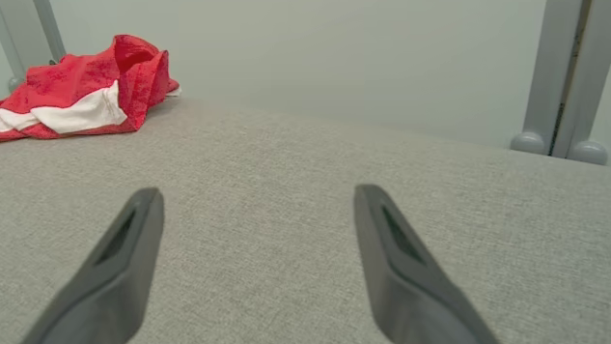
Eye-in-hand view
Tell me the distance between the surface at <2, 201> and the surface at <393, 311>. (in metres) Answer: 0.369m.
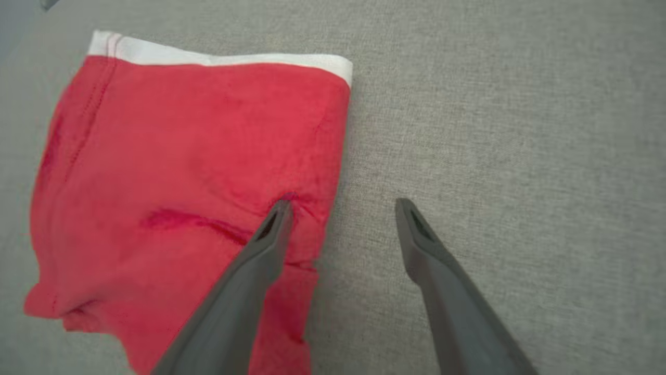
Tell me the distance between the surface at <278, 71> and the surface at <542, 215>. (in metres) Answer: 0.139m.
